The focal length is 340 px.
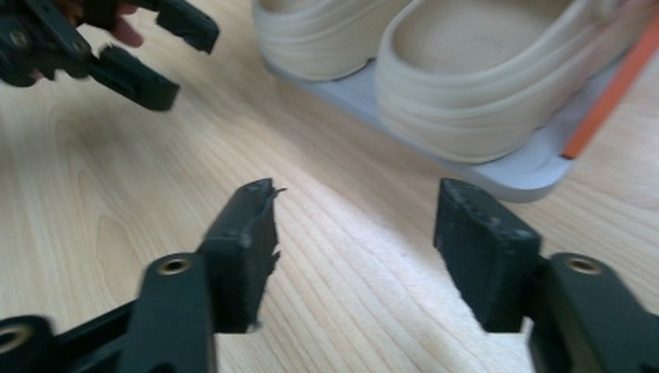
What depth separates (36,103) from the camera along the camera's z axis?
1.115 feet

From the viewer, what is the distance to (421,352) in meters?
0.146

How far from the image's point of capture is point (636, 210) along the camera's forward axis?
0.158 m

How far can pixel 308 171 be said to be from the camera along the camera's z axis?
0.214 m

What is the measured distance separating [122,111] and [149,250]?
157 millimetres

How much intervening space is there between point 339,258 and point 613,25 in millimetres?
171

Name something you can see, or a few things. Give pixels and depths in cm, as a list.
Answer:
- brass-coloured screw eyelet (174, 266): 6.8 cm

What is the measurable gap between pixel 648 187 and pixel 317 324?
0.173 meters

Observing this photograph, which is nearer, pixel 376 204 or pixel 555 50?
pixel 555 50

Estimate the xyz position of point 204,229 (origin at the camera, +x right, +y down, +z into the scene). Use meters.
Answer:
(-0.076, 0.026, 0.207)

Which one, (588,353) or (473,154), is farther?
(473,154)

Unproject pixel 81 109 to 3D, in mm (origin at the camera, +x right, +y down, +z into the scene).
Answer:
(-232, -72, 314)

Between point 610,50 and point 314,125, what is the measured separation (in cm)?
17.2

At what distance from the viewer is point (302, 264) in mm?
181

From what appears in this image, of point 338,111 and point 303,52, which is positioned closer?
point 303,52

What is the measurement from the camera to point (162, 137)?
26.5 cm

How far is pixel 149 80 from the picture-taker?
0.179 m

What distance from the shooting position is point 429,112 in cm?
15.2
